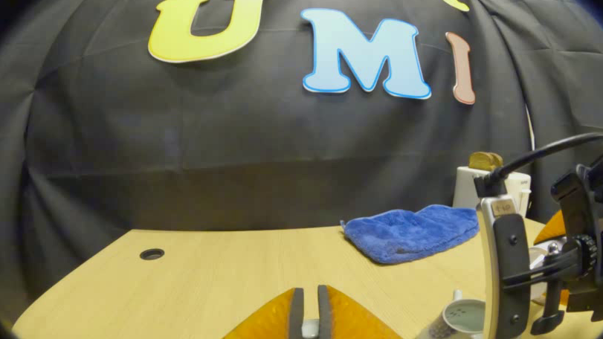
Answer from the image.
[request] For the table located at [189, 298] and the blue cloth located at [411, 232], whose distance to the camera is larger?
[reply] That's the blue cloth.
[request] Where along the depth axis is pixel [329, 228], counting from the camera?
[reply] Pixel [329, 228] sits about 60 centimetres away.
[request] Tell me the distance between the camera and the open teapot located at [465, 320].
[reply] Around 15 centimetres.
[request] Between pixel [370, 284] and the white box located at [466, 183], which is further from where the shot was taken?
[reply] The more distant is the white box located at [466, 183].
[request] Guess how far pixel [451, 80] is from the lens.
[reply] About 62 centimetres from the camera.
